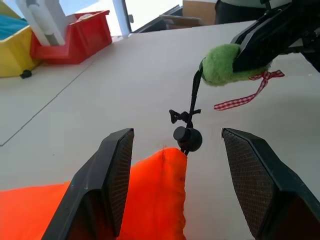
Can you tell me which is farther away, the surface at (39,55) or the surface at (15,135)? the surface at (39,55)
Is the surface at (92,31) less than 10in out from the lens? no
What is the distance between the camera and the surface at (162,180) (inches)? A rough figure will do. 4in
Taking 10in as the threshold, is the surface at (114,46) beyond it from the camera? yes
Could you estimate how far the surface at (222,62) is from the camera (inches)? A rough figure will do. 6in
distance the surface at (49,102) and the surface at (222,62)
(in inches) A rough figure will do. 11in
